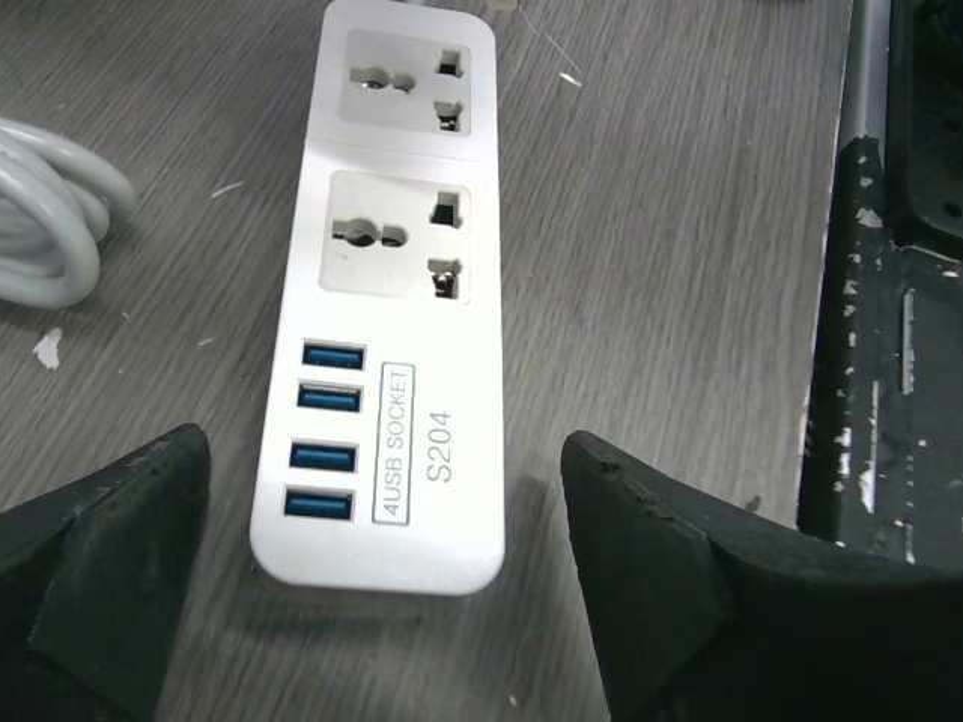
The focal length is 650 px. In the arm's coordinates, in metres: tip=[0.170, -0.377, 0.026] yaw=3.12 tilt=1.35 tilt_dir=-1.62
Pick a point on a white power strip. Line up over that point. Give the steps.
White power strip: at (379, 503)
Spot straight below the gripper: (385, 443)
Gap right in the image ≈ -0.003 m
Gap up in the image ≈ -0.019 m
Image right, in the arm's axes = (cos(yaw), sin(yaw)) = (cos(3.12), sin(3.12)) = (-1.000, 0.022)
Image up, in the arm's axes = (-sin(yaw), cos(yaw)) = (-0.022, -1.000)
Move = gap right × image right + gap up × image up = -0.003 × (-1.000, 0.022) + (-0.019) × (-0.022, -1.000) = (0.003, 0.019) m
Goal = tip + move = (0.170, -0.377) + (0.003, 0.019) = (0.173, -0.358) m
Length of the move = √(0.003² + 0.019²) = 0.019 m
Lined up before the move (within 0.02 m)? 0.019 < 0.02, so yes
